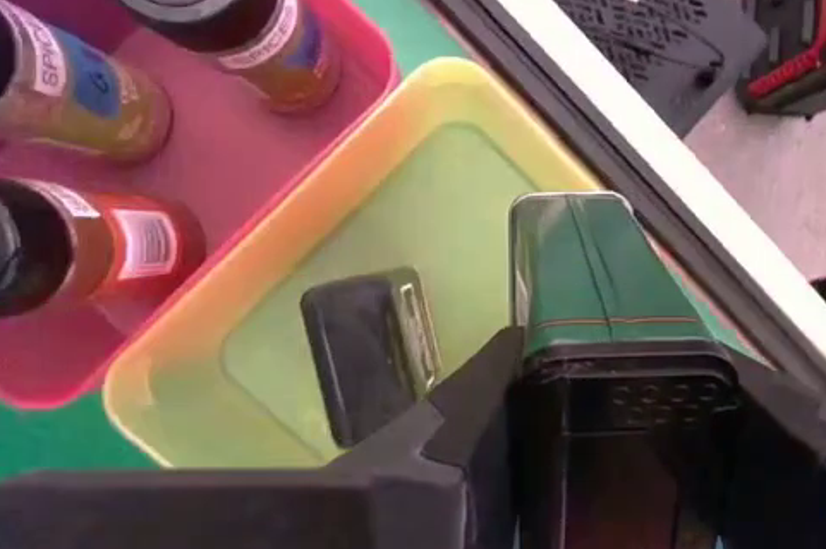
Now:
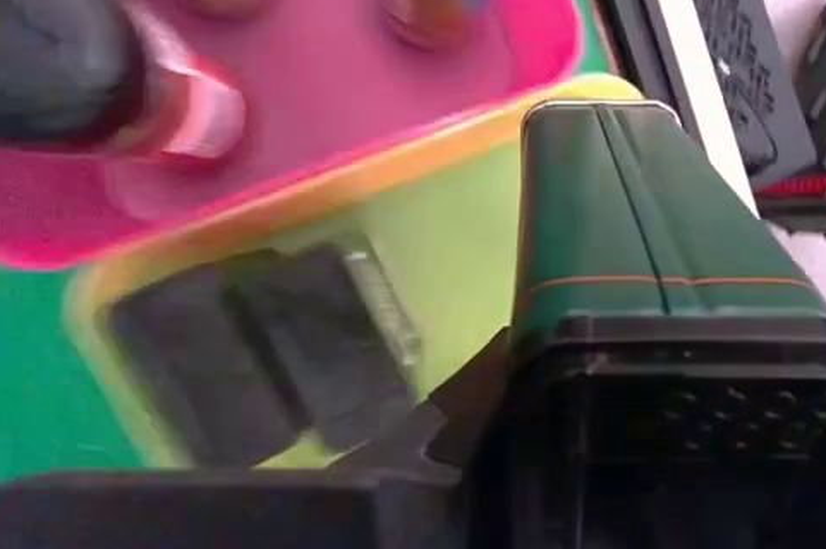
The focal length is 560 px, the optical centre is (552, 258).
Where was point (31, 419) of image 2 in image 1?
hidden
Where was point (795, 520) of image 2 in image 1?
on the gripper
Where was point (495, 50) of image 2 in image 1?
[361, 86]
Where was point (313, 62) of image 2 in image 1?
[222, 163]
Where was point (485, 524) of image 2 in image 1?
on the gripper
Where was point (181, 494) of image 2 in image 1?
on the gripper
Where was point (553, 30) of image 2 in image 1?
[379, 50]
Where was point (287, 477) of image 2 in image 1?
on the gripper
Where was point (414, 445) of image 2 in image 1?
on the gripper
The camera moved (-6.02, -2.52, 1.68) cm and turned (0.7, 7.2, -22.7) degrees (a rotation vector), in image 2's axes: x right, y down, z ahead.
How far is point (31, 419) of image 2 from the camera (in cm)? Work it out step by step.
In image 1: hidden, so can't triangulate
Depth by eye ≈ 21.5 cm
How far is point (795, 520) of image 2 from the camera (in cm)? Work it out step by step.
In image 1: it moves with the camera, so can't triangulate
Depth by eye ≈ 6.9 cm
